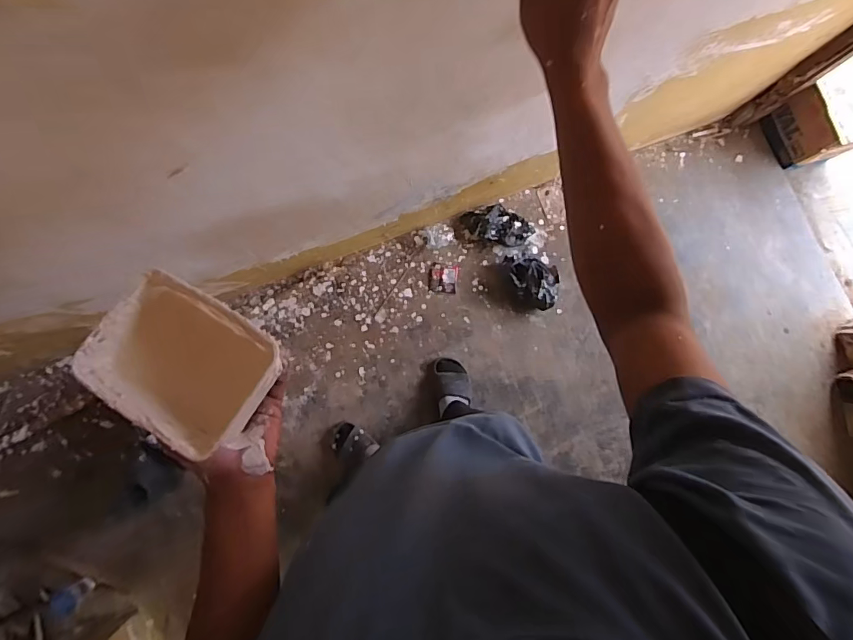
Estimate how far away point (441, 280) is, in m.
1.546
